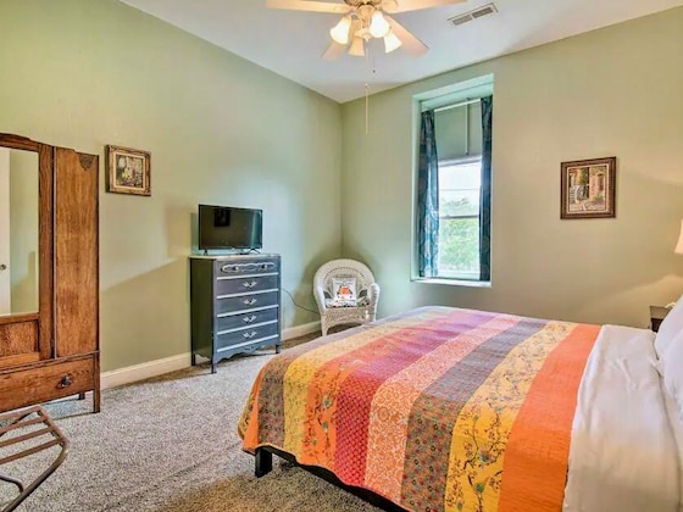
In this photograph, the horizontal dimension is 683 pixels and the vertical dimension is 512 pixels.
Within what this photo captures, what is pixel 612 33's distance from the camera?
348 centimetres

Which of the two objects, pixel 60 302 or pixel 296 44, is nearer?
pixel 60 302

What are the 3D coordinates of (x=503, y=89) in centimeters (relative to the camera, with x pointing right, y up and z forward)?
(164, 169, 405)

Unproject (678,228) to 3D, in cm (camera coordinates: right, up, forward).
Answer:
(270, 22, 326)

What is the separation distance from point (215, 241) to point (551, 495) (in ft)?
10.5

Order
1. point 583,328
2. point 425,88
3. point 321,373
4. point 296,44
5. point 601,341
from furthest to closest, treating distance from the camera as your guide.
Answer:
point 425,88
point 296,44
point 583,328
point 601,341
point 321,373

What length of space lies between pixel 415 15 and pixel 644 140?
2184mm

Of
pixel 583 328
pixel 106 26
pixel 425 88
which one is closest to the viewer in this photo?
pixel 583 328

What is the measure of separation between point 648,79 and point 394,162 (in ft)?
8.01

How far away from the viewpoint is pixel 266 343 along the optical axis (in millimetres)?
3878

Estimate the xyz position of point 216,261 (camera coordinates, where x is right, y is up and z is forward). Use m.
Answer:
(-1.10, -0.05, 3.38)

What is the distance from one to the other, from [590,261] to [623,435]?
2.93m

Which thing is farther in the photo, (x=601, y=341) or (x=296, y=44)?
(x=296, y=44)

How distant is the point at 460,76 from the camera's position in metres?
4.30

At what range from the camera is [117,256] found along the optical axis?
3.09 meters

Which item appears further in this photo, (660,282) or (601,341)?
(660,282)

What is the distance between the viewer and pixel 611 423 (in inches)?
46.3

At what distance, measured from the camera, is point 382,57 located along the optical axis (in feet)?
13.2

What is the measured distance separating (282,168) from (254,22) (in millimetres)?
1558

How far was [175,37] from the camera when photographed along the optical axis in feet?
11.2

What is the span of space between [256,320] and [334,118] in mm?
2983

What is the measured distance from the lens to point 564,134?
3.73 metres

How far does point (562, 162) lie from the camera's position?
3744 mm
